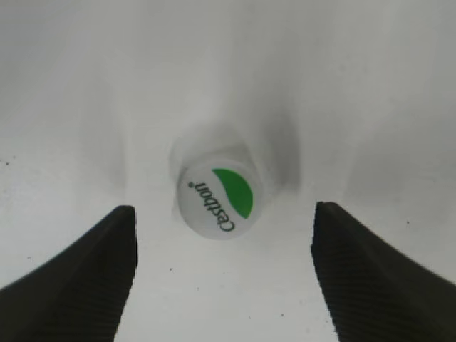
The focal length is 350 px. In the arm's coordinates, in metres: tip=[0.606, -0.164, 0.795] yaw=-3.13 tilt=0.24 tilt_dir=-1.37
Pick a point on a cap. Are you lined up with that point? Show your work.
Cap: at (217, 192)
Where the gripper would land: (226, 231)
Offset right in the picture ≈ -0.003 m
Offset up in the picture ≈ 0.014 m
Picture right, in the arm's axes = (cos(yaw), sin(yaw)) = (cos(-3.13), sin(-3.13)) = (-1.000, -0.012)
Picture up, in the arm's axes = (-sin(yaw), cos(yaw)) = (0.012, -1.000)
Move = offset right × picture right + offset up × picture up = -0.003 × (-1.000, -0.012) + 0.014 × (0.012, -1.000) = (0.003, -0.014) m
Goal = tip + move = (0.606, -0.164) + (0.003, -0.014) = (0.609, -0.178) m
Distance to move = √(0.003² + (-0.014)²) = 0.014 m
Lined up (within 0.02 m)? 0.014 < 0.02, so yes
